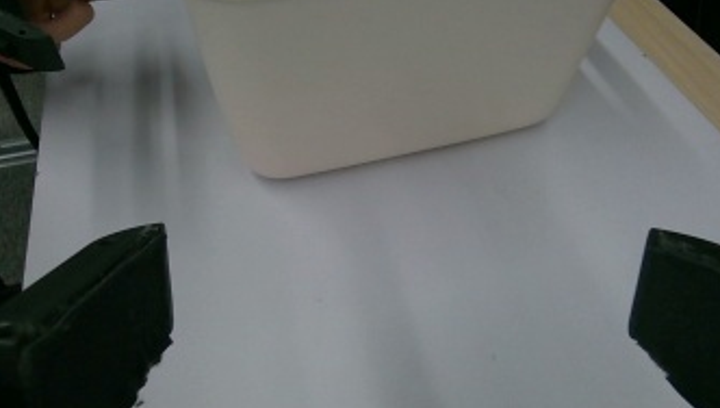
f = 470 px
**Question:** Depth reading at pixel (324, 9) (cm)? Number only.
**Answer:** 21.8

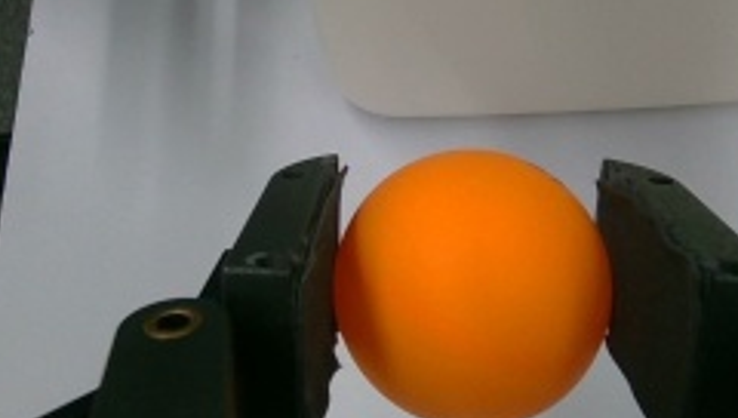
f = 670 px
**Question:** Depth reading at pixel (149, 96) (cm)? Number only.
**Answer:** 31.3

